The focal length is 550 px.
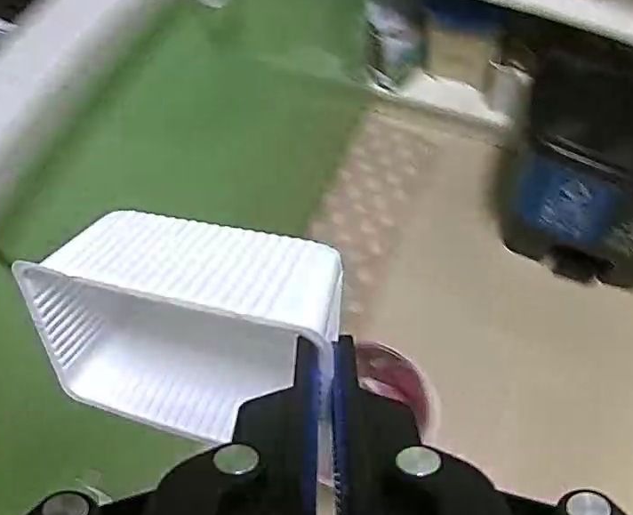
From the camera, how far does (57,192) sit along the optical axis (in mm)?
404

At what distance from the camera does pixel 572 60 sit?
88.2 centimetres

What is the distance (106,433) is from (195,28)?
0.477 meters

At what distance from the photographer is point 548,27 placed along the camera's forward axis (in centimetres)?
103.7

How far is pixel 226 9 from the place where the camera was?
54.2 cm

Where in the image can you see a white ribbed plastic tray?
(176, 319)

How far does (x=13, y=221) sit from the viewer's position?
0.363 metres

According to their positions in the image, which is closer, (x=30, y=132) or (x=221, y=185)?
(x=30, y=132)

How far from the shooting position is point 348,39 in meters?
0.999

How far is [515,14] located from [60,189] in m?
1.021

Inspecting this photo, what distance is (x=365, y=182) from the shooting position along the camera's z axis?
4.081ft

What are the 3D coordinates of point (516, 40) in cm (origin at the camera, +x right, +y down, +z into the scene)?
(44.7, -47.7, 109.0)

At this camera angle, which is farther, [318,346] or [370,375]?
[370,375]

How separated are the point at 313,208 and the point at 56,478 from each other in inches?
30.29

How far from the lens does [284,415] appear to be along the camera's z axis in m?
0.095

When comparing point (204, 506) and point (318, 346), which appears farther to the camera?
point (318, 346)

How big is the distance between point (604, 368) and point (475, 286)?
328 mm

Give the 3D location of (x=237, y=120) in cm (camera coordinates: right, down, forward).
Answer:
(-10.1, -17.4, 67.6)
